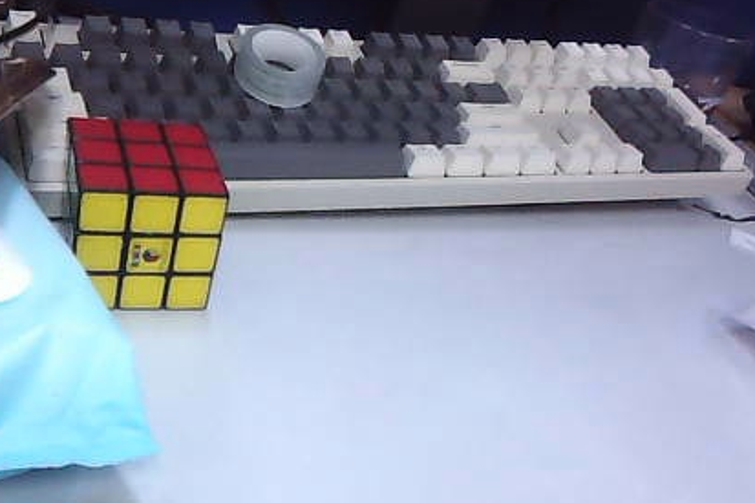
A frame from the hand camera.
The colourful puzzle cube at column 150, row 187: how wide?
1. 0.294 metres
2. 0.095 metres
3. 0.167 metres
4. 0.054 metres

4.

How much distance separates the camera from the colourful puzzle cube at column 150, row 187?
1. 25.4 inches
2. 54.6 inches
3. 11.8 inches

3.

